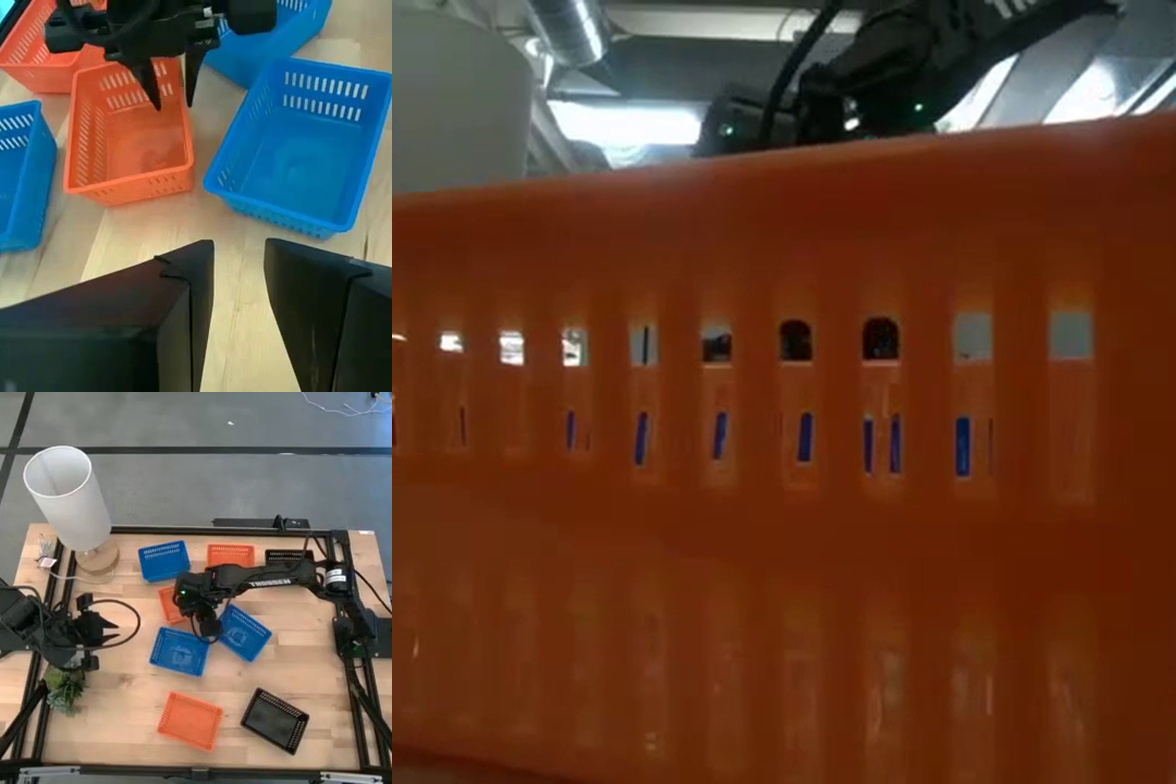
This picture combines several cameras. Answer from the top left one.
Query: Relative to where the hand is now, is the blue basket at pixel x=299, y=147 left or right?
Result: right
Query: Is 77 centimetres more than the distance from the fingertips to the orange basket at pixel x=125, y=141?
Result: yes
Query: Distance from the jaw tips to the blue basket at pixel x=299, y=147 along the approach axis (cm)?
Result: 25 centimetres
